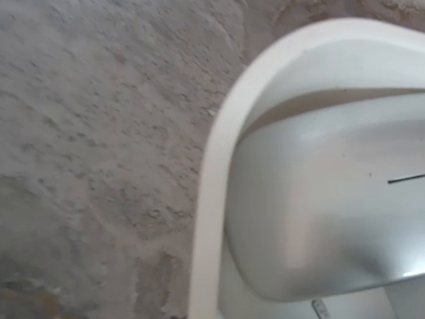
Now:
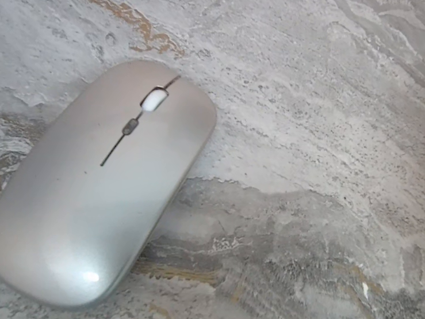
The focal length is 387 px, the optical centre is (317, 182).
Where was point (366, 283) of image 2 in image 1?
[61, 317]
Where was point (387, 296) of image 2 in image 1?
out of view
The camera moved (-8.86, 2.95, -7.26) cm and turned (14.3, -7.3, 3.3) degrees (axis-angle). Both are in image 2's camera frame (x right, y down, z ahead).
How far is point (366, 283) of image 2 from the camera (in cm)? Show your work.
In image 1: (61, 317)
Lens distortion: small, but non-square pixels can throw off triangulation
Depth by eye ≈ 19.3 cm
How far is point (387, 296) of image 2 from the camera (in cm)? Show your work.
In image 1: out of view, so can't triangulate
Depth by eye ≈ 19.4 cm
